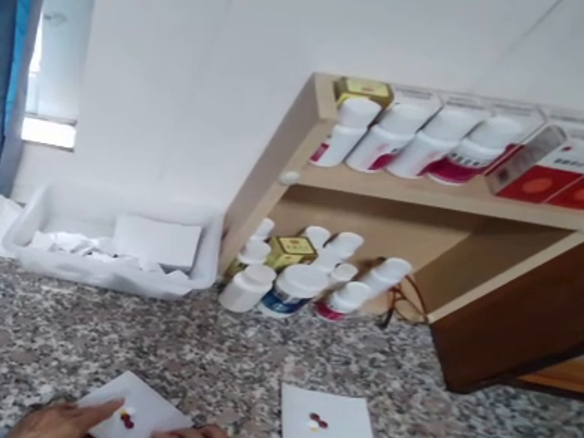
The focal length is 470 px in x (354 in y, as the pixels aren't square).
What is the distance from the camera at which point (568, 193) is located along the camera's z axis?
602 mm

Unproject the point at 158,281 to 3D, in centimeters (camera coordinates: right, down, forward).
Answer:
(-14.6, 9.3, 58.3)

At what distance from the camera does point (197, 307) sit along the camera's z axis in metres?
0.615

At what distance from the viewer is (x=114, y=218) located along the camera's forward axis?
65.5 centimetres

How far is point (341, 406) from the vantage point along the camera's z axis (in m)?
0.564

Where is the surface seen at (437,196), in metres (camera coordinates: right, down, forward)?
(0.125, -0.022, 0.598)

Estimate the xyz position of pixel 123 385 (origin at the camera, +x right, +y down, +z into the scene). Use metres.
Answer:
(-0.154, 0.226, 0.455)

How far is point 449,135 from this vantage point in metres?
0.552

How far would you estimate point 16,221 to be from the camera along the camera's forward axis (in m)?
0.543

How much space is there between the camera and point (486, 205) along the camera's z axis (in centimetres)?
61.3

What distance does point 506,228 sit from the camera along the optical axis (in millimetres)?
756

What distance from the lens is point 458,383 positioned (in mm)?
656
